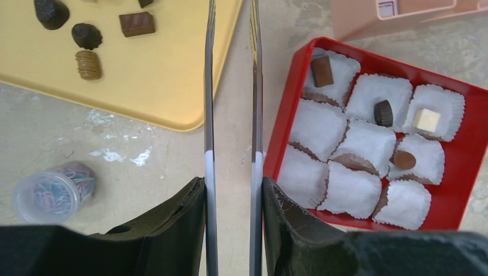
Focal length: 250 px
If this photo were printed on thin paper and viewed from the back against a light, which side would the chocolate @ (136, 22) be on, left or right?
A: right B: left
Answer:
A
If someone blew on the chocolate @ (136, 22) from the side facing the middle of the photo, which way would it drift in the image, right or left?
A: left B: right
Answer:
A
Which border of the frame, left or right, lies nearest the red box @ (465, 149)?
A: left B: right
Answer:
B
